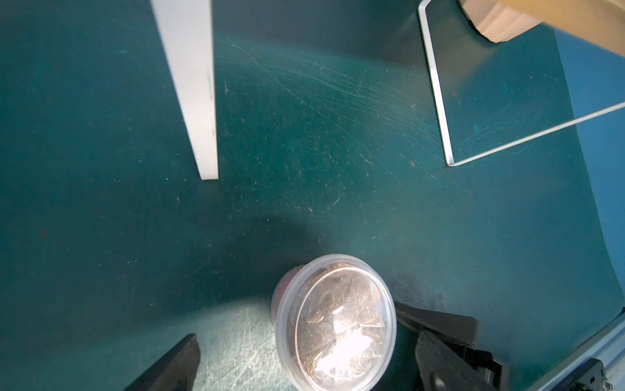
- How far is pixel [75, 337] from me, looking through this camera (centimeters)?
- about 12.9 cm
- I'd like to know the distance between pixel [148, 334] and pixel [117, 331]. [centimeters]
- about 1.8 cm
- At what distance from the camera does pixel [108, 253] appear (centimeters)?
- about 13.9 cm
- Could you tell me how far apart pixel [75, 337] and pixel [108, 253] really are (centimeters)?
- about 4.7 cm
